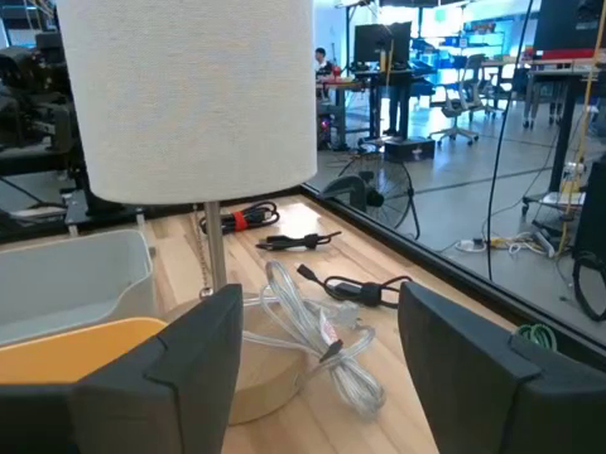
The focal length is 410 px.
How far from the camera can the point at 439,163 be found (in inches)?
174.61

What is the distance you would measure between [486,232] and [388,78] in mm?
2417

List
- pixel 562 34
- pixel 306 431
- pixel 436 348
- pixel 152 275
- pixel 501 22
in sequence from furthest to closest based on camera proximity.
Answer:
pixel 501 22
pixel 562 34
pixel 152 275
pixel 306 431
pixel 436 348

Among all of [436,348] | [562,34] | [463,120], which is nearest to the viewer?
[436,348]

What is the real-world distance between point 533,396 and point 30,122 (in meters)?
0.597

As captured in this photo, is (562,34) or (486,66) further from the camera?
(486,66)

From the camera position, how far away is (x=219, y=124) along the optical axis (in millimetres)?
217

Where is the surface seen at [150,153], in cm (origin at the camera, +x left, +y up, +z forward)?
(8.2, 4.0, 21.6)

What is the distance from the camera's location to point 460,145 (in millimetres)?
5094

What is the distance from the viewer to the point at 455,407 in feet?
0.260

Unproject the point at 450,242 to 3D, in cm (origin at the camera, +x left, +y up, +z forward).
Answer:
(-93.6, -10.1, 264.5)

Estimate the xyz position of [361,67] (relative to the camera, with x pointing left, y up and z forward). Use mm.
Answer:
(-662, 1812, 4670)

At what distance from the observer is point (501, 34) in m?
4.555

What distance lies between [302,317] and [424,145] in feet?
15.589

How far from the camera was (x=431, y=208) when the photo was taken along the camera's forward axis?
10.549ft

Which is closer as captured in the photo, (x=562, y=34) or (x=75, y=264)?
(x=75, y=264)

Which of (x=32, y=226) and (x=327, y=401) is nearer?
(x=327, y=401)

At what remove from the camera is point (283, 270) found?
0.335 metres

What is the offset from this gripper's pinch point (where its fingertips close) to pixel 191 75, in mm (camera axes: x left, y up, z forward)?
(64, 98, 99)

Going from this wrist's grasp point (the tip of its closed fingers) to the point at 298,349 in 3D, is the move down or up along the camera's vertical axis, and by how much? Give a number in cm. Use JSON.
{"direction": "down", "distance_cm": 7.9}

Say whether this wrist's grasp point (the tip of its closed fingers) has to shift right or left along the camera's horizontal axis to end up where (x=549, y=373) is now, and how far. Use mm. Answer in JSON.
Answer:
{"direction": "right", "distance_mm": 31}

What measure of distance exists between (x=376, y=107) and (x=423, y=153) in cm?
75.3

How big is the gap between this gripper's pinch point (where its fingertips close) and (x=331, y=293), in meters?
0.354

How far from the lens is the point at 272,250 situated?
0.578 metres

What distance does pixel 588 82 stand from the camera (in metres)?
2.353

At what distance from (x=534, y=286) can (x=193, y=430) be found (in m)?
2.443

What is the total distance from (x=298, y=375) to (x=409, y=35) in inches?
189.08
